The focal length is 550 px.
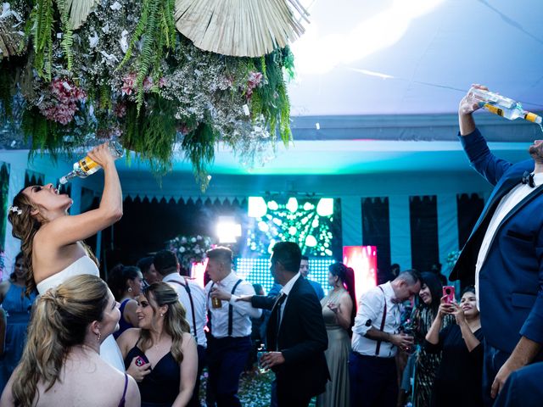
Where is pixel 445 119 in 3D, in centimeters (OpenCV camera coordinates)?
(167, -80, 532)

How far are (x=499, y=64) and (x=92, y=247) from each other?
8974 mm

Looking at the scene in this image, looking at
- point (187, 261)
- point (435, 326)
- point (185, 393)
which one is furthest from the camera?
point (187, 261)

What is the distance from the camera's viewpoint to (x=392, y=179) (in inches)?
433

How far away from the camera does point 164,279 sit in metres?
5.13

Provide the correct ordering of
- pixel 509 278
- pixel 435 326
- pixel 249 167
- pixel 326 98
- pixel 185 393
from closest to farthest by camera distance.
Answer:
pixel 509 278 < pixel 249 167 < pixel 185 393 < pixel 435 326 < pixel 326 98

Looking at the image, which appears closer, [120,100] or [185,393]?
[120,100]

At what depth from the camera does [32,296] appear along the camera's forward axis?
197 inches

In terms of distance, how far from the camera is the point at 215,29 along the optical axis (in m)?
1.77

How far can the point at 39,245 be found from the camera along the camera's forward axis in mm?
2240

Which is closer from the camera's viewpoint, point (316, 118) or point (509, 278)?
point (509, 278)

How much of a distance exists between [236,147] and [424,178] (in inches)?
363

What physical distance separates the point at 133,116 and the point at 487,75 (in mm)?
3768

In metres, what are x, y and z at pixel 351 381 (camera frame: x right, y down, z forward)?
(0.75, 1.68, 5.20)

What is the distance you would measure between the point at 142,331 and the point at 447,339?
6.37ft

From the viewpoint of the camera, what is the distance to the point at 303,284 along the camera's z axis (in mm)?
4062

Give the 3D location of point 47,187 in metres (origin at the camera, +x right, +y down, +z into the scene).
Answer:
(-0.96, -0.07, 2.38)

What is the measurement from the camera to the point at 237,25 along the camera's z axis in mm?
1771

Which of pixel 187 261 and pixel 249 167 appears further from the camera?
pixel 187 261

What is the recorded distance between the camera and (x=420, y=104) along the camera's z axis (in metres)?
5.34

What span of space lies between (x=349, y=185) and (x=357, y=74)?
6.40m

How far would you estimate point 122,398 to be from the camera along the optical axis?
180cm

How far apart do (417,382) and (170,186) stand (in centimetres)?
787
